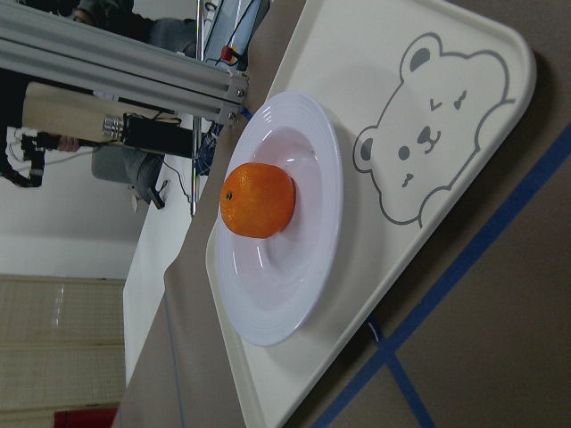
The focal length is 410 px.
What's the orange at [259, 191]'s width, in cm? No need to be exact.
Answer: 7
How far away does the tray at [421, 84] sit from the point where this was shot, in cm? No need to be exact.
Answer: 27
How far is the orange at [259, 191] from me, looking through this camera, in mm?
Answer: 361
